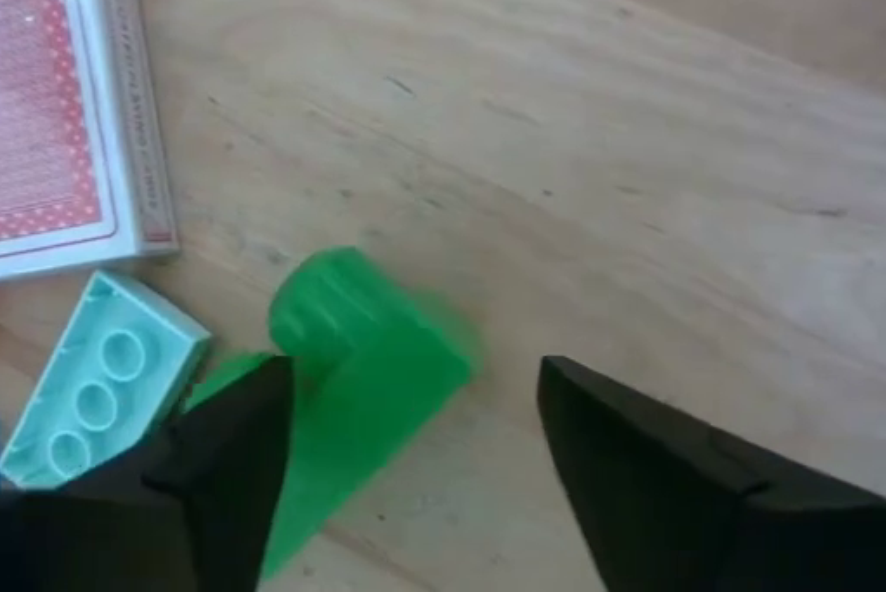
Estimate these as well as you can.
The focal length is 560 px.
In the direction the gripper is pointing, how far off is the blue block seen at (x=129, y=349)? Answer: about 28 millimetres
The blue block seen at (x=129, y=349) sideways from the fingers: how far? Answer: left by 68 millimetres
